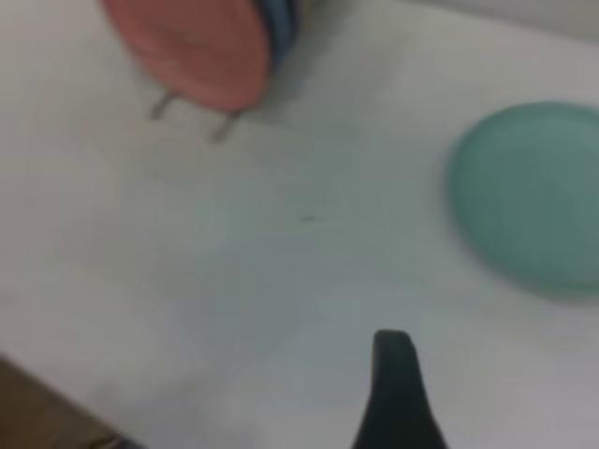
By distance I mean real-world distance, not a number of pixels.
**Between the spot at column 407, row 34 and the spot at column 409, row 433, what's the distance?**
Approximately 62.5 centimetres.

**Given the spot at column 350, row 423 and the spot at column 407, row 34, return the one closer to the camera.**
The spot at column 350, row 423.

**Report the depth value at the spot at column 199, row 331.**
Approximately 49.2 centimetres.

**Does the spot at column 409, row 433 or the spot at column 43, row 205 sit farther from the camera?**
The spot at column 43, row 205.

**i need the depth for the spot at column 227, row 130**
Approximately 61.2 centimetres.

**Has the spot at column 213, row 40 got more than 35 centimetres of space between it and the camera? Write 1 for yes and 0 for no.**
1

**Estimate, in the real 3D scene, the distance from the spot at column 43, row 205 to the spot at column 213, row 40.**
Approximately 24.4 centimetres.

